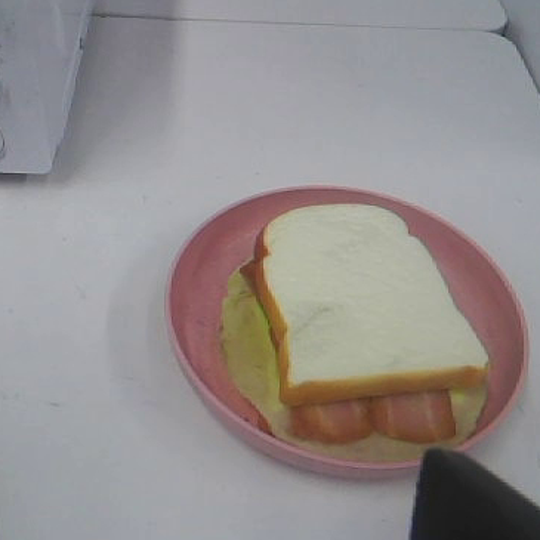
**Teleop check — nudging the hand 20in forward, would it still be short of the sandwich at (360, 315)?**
no

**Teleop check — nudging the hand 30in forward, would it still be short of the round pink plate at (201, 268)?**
no

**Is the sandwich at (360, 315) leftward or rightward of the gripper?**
I'd say right.

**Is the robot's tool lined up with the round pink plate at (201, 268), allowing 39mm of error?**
no

